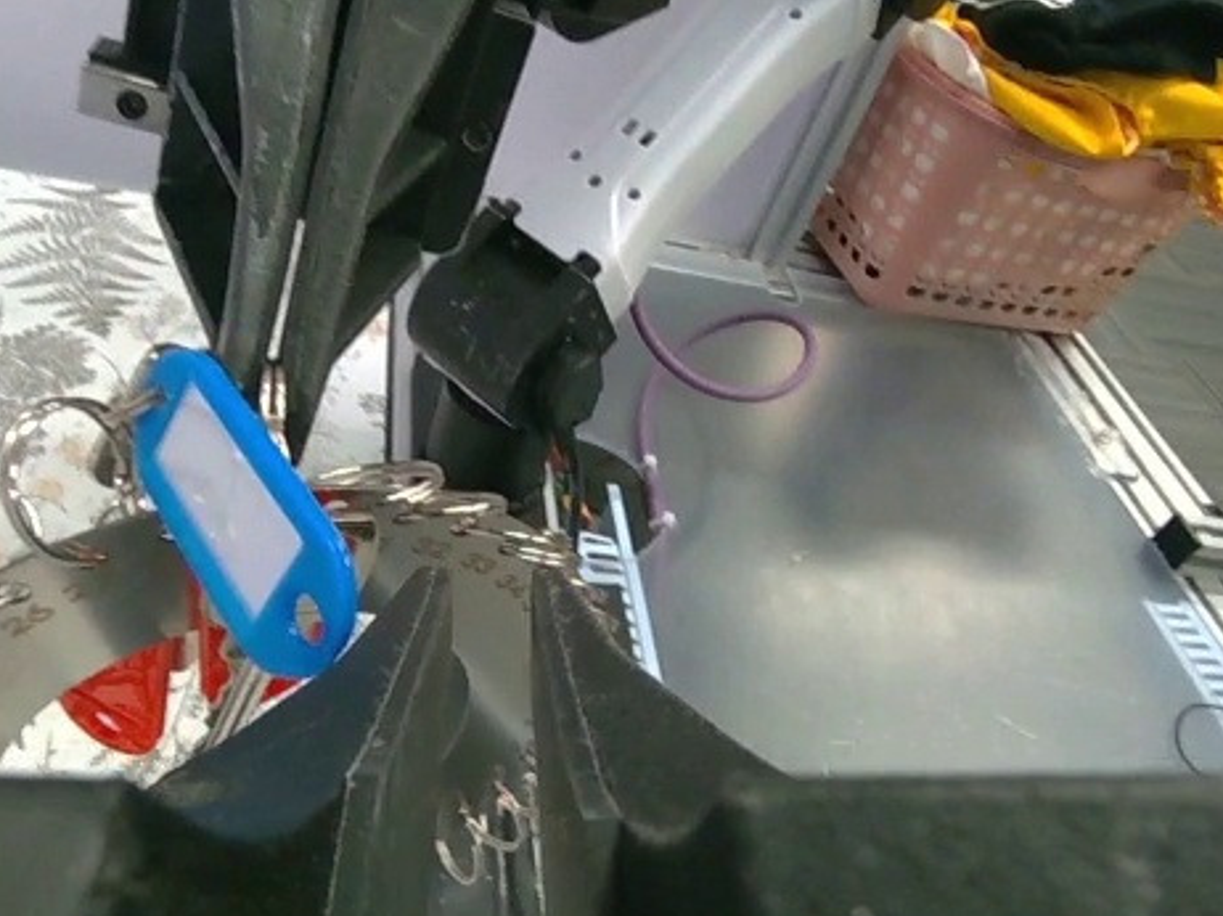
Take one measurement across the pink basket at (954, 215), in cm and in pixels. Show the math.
Physical size ≈ 25.0 cm
Edges: (847, 156), (1125, 281)
Apparent size = √((1125 − 847)² + (281 − 156)²) = 305 px
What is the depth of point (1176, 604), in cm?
64.0
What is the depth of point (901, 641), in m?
0.55
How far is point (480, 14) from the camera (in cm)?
17.9
